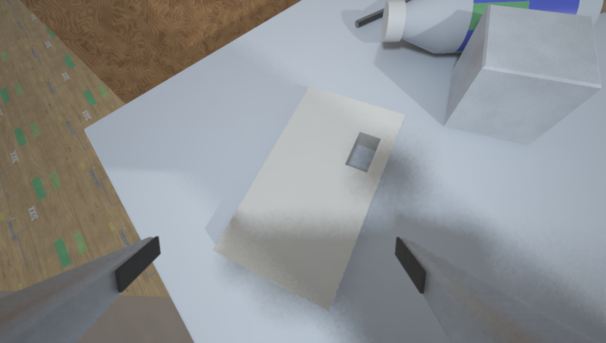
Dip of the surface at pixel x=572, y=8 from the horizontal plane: 43°
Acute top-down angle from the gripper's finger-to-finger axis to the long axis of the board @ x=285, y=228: 65°
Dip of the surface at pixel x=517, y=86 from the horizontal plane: 90°
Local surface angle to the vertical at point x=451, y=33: 13°
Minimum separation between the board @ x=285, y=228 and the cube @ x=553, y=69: 3.2 centimetres
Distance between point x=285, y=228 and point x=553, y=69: 17.4 centimetres
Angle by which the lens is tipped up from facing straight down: 26°
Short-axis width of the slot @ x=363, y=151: 1.5 centimetres
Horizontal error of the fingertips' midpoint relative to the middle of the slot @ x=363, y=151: 8.5 centimetres
